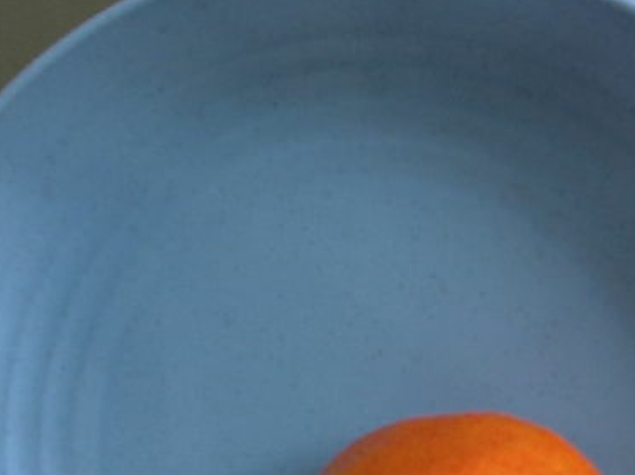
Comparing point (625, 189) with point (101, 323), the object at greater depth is point (101, 323).
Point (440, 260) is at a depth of 17.8 centimetres.
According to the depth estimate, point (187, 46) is 17.0 centimetres from the camera.
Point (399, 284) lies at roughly 18.1 centimetres from the camera.
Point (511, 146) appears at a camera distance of 17.3 centimetres.
